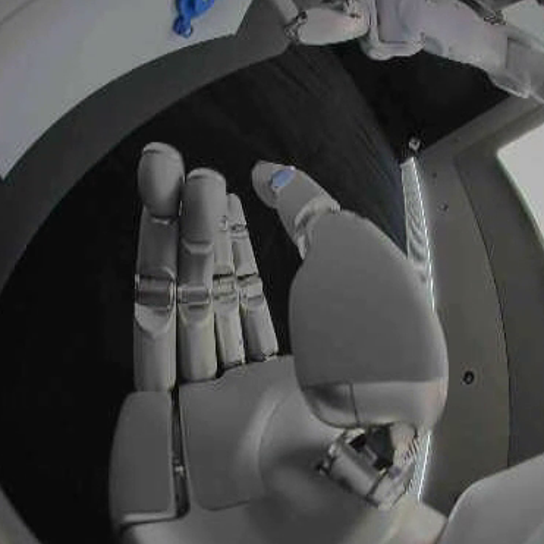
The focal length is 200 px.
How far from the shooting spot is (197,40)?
19.6 cm

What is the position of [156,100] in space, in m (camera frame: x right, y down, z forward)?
(-0.195, -0.220, 0.241)

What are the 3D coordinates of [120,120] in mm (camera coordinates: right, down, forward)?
(-220, -166, 199)

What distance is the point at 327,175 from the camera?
1.141 meters

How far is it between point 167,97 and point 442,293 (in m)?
2.105

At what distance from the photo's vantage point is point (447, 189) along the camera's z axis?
66.44 inches

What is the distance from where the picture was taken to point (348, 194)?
1263mm

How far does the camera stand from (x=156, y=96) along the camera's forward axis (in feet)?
0.771

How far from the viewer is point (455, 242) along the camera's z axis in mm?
1432

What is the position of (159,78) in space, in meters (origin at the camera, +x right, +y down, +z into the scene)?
(-0.179, -0.233, 0.215)

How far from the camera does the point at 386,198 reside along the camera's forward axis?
1.746 m

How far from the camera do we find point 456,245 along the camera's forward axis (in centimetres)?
141.1

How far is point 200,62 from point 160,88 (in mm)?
99

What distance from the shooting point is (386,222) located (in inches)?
64.75
